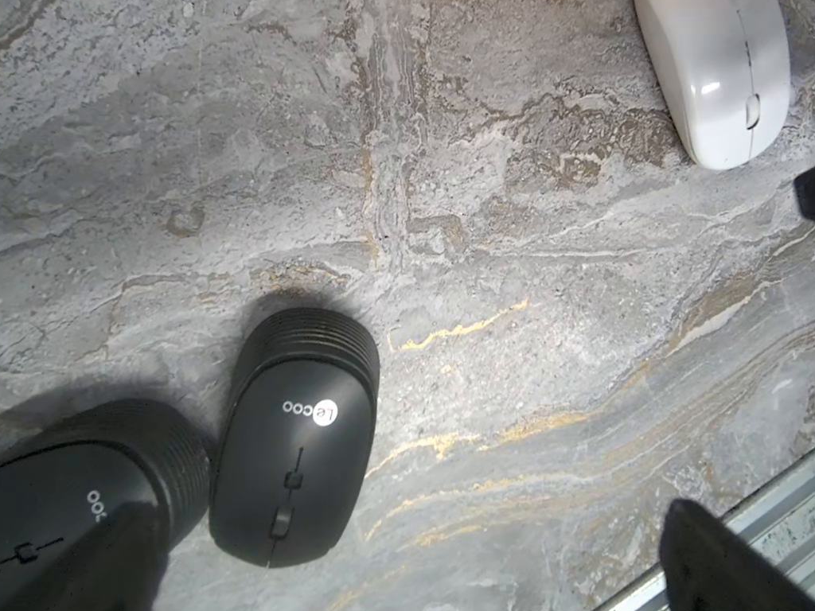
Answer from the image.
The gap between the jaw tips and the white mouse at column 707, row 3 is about 24.3 cm.
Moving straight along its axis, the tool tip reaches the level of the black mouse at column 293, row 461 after 8.0 cm.
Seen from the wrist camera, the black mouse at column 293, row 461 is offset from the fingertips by 4.5 cm to the left.
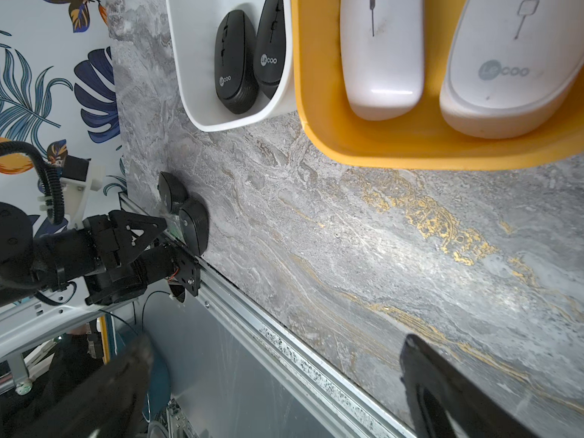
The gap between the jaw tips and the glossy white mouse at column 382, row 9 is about 19.4 cm.
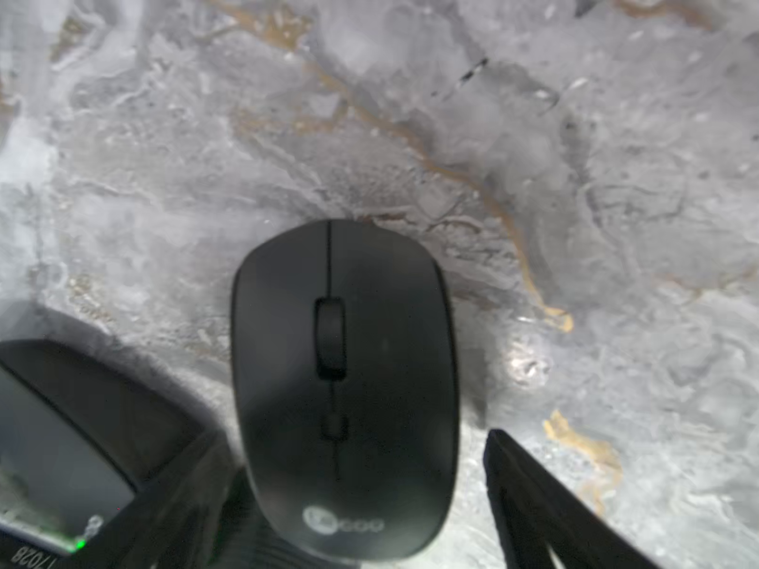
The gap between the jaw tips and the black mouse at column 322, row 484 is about 2.3 cm.
